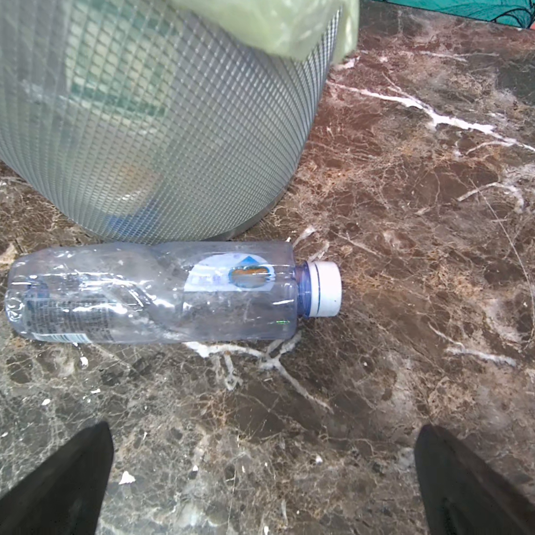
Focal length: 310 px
Which way should a wrist camera swing, right or left, to re-center its view from the bottle seen at [176, 291] to the white cap seen at [322, 270]? Format: JSON
Answer: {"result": "right"}
Pulling the bottle seen at [176, 291] to centre it in the picture: is the leading edge its left or right side? Format: JSON
Answer: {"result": "right"}
